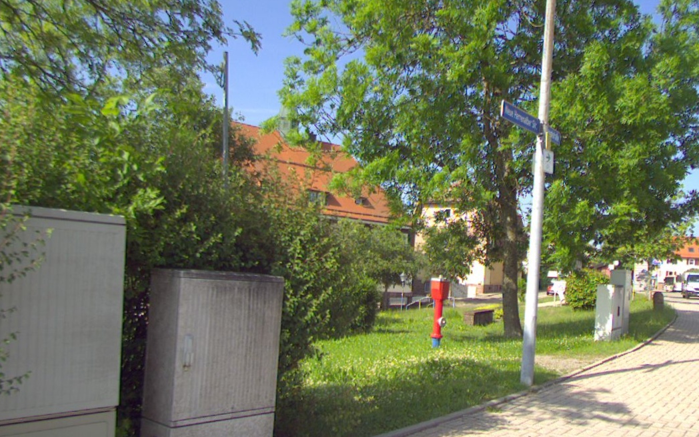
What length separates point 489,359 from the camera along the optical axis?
9.09 meters

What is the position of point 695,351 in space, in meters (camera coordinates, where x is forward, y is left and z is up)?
(11.49, -6.19, -2.29)

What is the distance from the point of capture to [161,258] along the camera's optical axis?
3928mm

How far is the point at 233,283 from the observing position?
3.99 metres

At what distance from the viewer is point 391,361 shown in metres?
8.89

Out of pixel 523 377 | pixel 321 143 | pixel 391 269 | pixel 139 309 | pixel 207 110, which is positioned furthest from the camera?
pixel 391 269

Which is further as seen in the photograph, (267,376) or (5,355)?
(267,376)

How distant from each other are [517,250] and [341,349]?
655 centimetres

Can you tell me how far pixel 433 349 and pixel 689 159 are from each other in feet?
27.6

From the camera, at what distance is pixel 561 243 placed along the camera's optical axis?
12054mm

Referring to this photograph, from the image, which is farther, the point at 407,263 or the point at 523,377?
the point at 407,263

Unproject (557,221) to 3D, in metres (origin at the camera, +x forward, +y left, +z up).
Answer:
(11.88, -3.78, -0.07)

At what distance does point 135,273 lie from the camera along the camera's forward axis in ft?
13.2

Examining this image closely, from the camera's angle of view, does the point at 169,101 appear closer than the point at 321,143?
Yes

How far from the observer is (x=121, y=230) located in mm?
3613

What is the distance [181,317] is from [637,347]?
32.7 ft

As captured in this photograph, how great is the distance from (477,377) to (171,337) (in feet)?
15.6

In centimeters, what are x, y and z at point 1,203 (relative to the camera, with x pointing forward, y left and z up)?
(304, 156, 6)

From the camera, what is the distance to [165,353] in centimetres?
379

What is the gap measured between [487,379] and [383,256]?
2060 inches

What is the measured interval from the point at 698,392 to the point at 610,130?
648cm

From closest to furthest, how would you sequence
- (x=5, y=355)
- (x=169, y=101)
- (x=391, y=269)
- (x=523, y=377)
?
(x=5, y=355), (x=169, y=101), (x=523, y=377), (x=391, y=269)

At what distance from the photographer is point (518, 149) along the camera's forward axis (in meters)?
11.0
